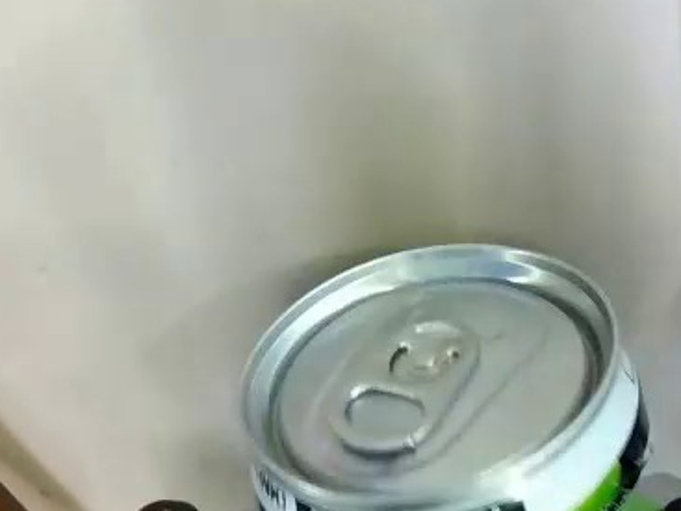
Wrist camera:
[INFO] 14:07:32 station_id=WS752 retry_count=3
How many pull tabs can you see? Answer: One
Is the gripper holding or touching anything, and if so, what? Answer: Possibly a drink can; contact isn't clear
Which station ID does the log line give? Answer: WS752
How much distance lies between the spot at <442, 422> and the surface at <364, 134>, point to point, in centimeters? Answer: ~5.4 cm.
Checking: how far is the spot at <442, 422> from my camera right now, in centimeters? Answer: ~10.0 cm.
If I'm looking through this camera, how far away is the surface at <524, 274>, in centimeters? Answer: ~11.6 cm.
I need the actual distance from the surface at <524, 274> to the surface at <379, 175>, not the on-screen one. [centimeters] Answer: ~3.2 cm.
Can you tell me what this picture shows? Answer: A close view from above of the silver top of a drink can with its pull tab, against a plain, blurry off-white background.
